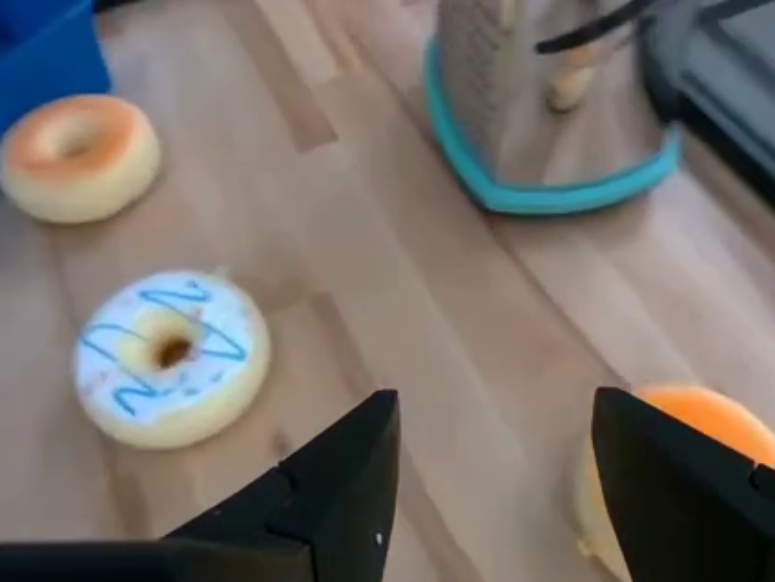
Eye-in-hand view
[INFO] the orange-glazed donut seen at (77, 159) left/right of gripper: left
[INFO] the orange-glazed donut seen at (77, 159) range from camera: 31 cm
